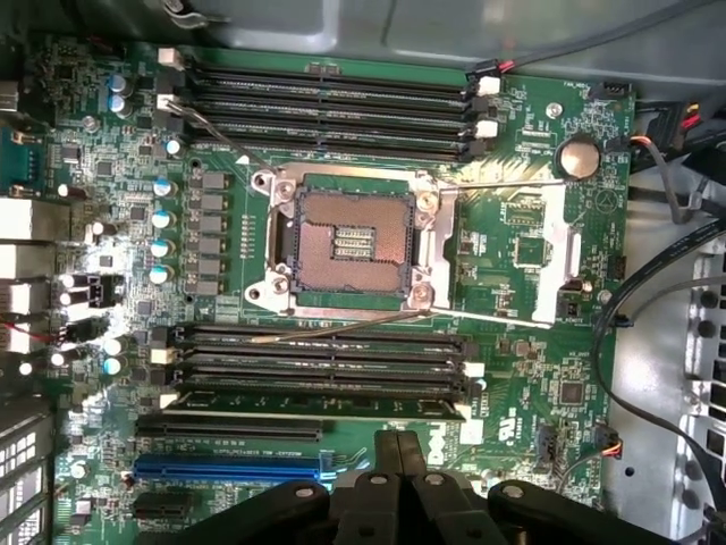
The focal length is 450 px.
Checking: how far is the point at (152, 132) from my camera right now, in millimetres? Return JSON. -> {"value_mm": 216}
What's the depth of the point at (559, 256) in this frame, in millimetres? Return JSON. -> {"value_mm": 178}
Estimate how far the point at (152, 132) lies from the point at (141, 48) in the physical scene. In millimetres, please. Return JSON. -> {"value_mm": 41}
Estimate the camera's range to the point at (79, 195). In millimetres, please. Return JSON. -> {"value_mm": 211}
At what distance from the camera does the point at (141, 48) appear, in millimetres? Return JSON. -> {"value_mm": 214}
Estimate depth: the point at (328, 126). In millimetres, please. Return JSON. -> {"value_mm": 219}
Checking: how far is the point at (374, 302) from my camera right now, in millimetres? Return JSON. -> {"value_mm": 226}
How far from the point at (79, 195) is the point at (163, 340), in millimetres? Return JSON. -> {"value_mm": 81}
